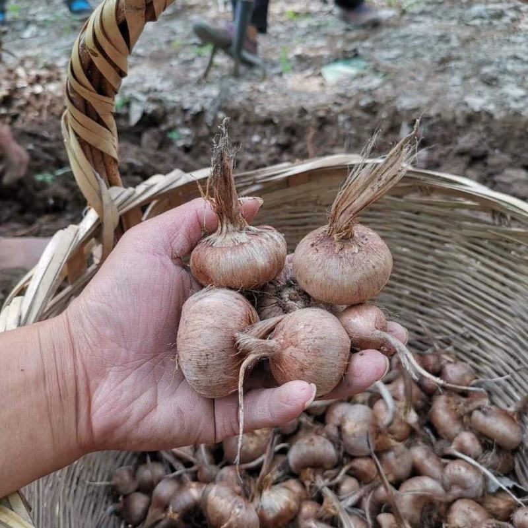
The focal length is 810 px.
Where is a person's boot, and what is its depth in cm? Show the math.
Location: (226, 36)
Endpoints: (193, 29), (256, 43)
Apparent span = sqrt((256 - 193)^2 + (43 - 29)^2) = 65 px
Real span: about 25.0 cm
Distance = focal length * real span / apparent span = 810 * 25.0 / 65 = 311.5 cm
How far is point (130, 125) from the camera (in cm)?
275.3
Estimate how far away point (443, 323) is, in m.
1.773
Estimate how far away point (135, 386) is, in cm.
134.0
